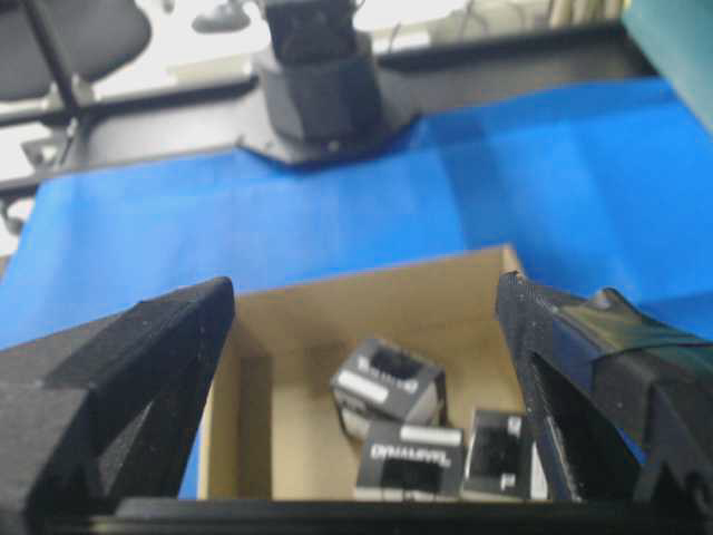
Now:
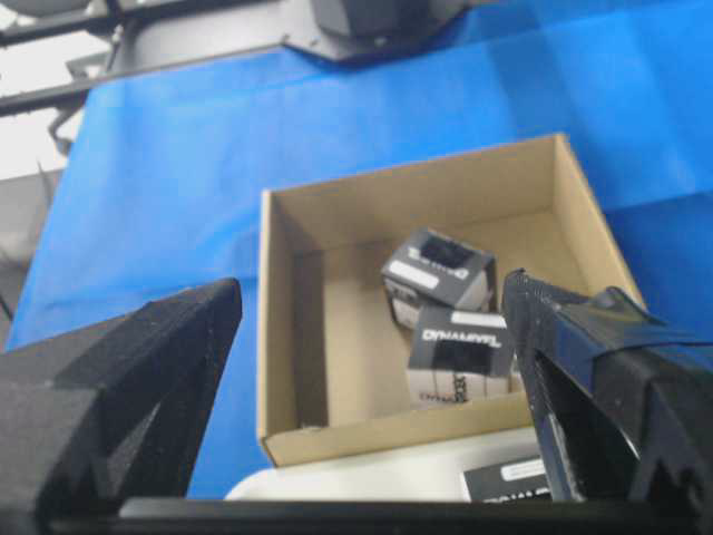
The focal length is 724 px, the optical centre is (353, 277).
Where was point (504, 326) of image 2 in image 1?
[453, 440]
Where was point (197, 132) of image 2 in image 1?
[148, 230]
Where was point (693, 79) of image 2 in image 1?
[632, 192]
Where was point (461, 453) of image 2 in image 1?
out of view
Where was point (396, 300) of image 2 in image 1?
[345, 411]
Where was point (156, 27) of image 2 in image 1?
[112, 123]
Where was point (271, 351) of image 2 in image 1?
[214, 467]
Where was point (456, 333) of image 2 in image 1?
[405, 450]
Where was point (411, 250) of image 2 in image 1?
[361, 359]
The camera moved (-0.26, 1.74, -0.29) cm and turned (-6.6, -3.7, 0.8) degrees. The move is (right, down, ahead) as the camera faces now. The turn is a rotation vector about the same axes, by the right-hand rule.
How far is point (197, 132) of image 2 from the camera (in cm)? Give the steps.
In image 1: (148, 230)
Lens distortion: small
Without the rotation = (148, 230) rotated by (6.6, 3.7, -0.8) degrees = (194, 149)
Parallax in y = 149 - 132 = 17 px
Pixels from centre = 149 - 277 = -128 px
Depth = (focal length · move down - pixels from centre · move ahead) / parallax = (724 · 1.74 - (-128) · (-0.29)) / 17 = (1259.76 - 37.12) / 17 = 1222.64 / 17 = 71.9 cm
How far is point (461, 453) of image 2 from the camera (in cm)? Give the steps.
In image 1: out of view, so can't triangulate
Estimated depth ≈ 38.6 cm
